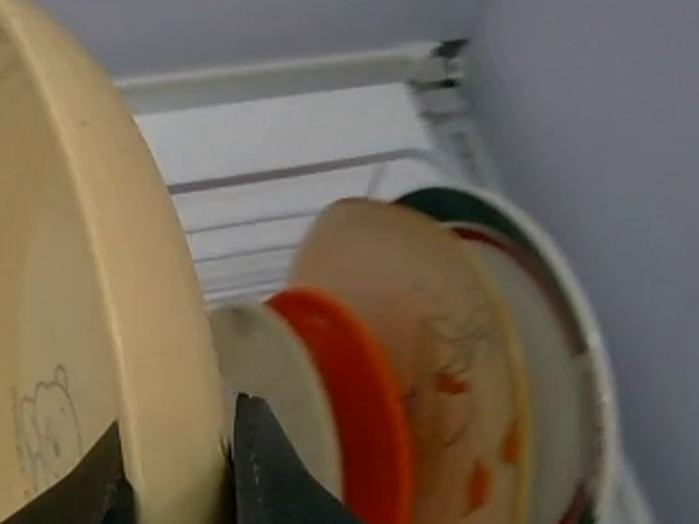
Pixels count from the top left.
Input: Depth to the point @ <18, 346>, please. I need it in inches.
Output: Approximately 7.9 inches.
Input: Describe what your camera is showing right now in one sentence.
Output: A white rack holds several upright plates in different colours, including orange and peach ones, while a large cream-coloured dish fills the left side close to the dark gripper fingers.
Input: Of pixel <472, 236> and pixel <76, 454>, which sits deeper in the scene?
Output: Pixel <472, 236>.
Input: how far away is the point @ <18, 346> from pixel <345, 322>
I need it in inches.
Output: Approximately 7.9 inches.
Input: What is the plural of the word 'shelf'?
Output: Shelves
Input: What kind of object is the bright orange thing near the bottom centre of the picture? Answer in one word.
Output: Plate
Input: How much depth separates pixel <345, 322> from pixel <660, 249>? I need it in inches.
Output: Approximately 5.8 inches.
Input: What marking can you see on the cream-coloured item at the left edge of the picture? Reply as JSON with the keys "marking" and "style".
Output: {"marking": "small cartoon animal", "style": "line drawing"}
